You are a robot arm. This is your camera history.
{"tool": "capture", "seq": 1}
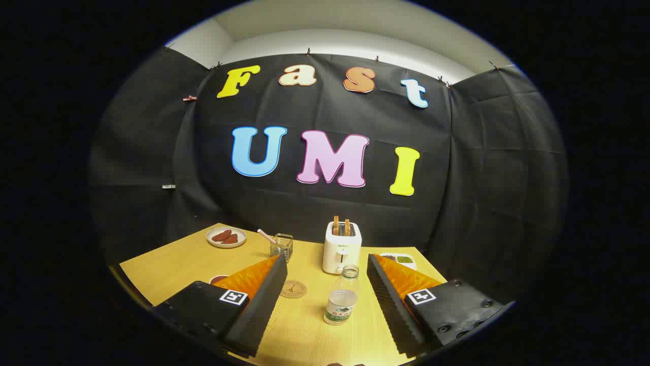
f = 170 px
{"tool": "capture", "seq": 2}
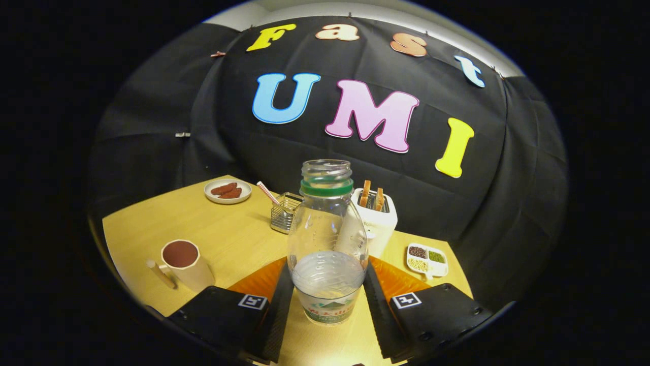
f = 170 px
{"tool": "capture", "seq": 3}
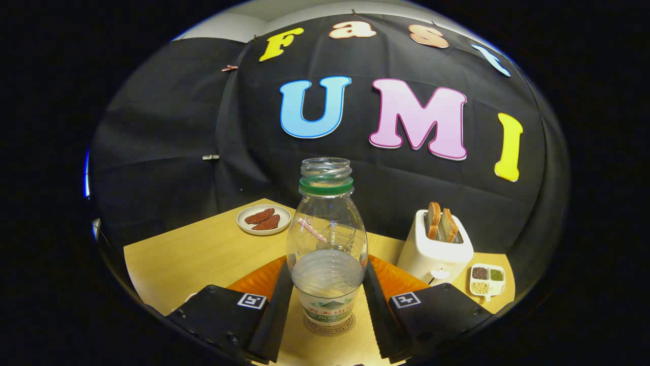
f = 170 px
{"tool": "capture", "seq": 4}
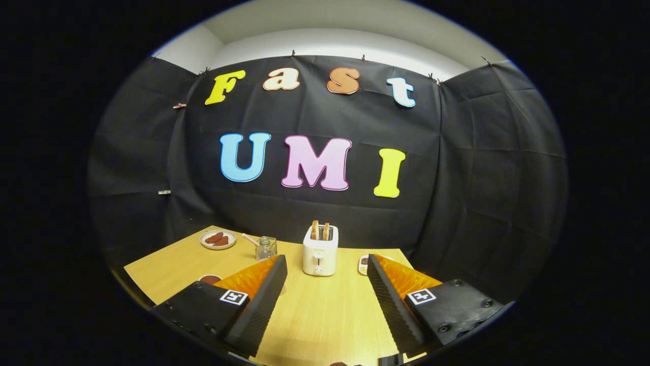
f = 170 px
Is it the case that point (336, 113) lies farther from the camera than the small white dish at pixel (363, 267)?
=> yes
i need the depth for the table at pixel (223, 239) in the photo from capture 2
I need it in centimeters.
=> 35.4
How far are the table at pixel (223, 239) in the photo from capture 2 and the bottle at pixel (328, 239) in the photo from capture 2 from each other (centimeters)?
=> 39.7
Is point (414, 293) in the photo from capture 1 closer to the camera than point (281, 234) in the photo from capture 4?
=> yes
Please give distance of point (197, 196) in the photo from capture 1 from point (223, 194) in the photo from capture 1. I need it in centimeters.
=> 23.5
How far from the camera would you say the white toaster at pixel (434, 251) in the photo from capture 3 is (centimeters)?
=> 20.7
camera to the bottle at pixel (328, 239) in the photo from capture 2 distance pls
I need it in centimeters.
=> 9.3
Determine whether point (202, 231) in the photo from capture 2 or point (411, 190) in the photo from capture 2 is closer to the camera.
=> point (202, 231) in the photo from capture 2
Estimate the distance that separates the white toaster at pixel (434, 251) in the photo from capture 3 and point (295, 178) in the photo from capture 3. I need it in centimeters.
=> 62.2
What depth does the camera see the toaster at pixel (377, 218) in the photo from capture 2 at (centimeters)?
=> 33.8
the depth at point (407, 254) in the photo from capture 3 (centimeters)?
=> 27.9
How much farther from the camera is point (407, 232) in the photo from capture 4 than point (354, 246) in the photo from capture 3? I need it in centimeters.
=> 80.7
